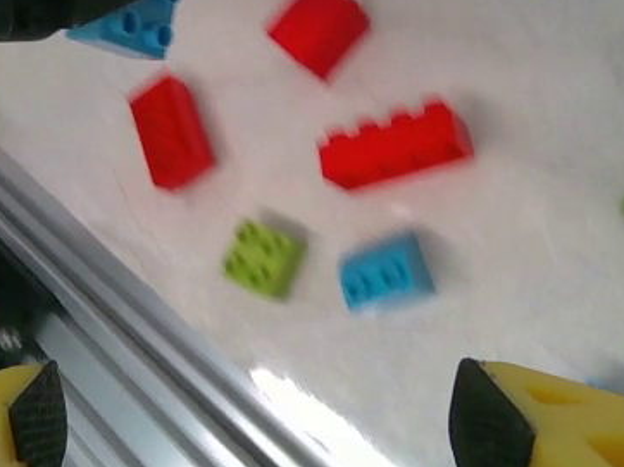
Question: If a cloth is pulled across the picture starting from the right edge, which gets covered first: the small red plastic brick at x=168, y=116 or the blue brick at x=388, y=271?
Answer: The blue brick.

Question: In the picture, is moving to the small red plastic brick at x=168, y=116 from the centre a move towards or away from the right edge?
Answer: Away from.

